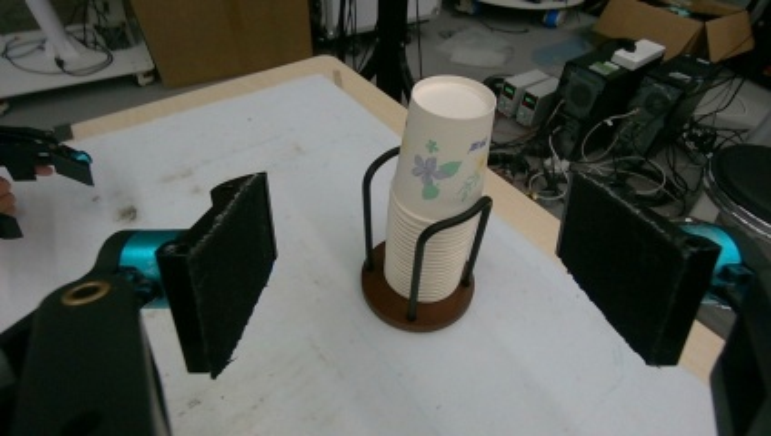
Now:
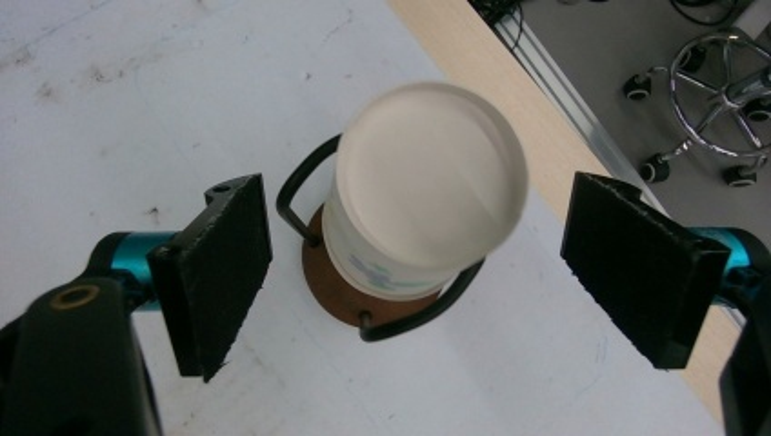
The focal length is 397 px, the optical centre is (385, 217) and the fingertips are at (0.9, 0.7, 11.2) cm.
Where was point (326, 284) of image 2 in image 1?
[381, 300]
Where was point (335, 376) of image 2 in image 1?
[387, 371]
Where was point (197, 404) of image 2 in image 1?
[267, 390]
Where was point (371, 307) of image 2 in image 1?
[416, 311]
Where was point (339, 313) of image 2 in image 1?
[390, 321]
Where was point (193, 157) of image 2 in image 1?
[285, 223]
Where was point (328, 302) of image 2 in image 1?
[382, 314]
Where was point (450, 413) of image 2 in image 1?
[493, 405]
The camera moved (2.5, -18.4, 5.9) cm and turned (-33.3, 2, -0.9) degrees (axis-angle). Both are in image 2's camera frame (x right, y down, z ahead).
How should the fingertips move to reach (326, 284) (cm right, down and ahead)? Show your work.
Same point in image 1: (381, 300)
Lens distortion: small
With the camera's turn undone = (381, 300) rotated by (33.3, -2, 0.9) degrees = (367, 60)
Disparity in y = 60 − 284 = -224 px
Pixels from centre = 60 − 217 = -157 px
Depth = (focal length × move down − pixels from centre × move ahead) ÷ disparity = (397 × (-18.4) − (-157) × 5.9) ÷ (-224) = (-7304.8 − (-926.3)) ÷ (-224) = -6378.5 ÷ (-224) = 28.5 cm
Right of the camera = (x − centre x) × depth ÷ focal length = (326 − 385) × 28.5 ÷ 397 = -4.2 cm
Down from the camera = (y − centre y) × depth ÷ focal length = (284 − 217) × 28.5 ÷ 397 = 4.8 cm
Offset = (right, down, depth) − fingertips = (-4.2, 4.8, 28.5) − (0.9, 0.7, 11.2) = (-5.1, 4.1, 17.3) cm
Between the fingers? no
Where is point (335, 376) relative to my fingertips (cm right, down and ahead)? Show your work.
Same point in image 1: (387, 371)
Lens distortion: small
With the camera's turn undone = (387, 371) rotated by (33.3, -2, 0.9) degrees = (372, 132)
Disparity in y = 132 − 376 = -244 px
Pixels from centre = 132 − 217 = -85 px
Depth = (focal length × move down − pixels from centre × move ahead) ÷ disparity = (397 × (-18.4) − (-85) × 5.9) ÷ (-244) = (-7304.8 − (-501.5)) ÷ (-244) = -6803.3 ÷ (-244) = 27.9 cm
Right of the camera = (x − centre x) × depth ÷ focal length = (335 − 385) × 27.9 ÷ 397 = -3.5 cm
Down from the camera = (y − centre y) × depth ÷ focal length = (376 − 217) × 27.9 ÷ 397 = 11.2 cm
Offset = (right, down, depth) − fingertips = (-3.5, 11.2, 27.9) − (0.9, 0.7, 11.2) = (-4.4, 10.5, 16.7) cm
Between the fingers? no
